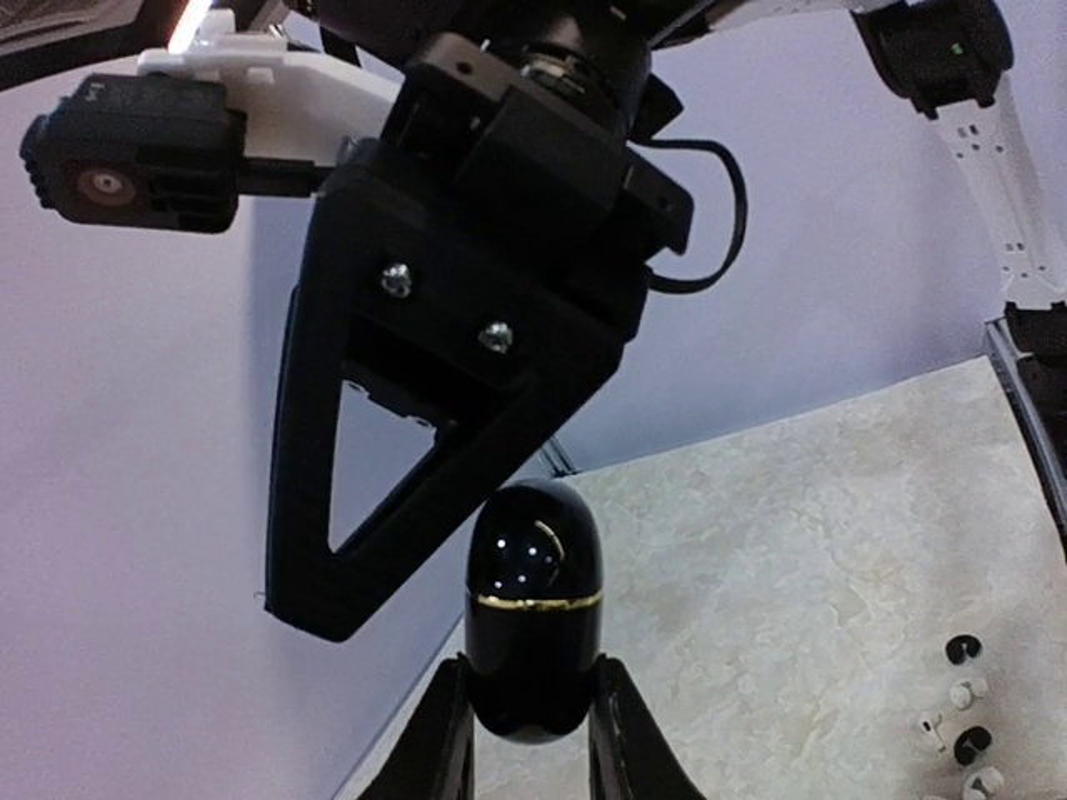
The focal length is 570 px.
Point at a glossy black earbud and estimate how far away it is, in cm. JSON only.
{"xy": [536, 570], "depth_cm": 8.0}
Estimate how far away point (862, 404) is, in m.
0.623
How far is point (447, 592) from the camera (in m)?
0.758
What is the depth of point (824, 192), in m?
0.591
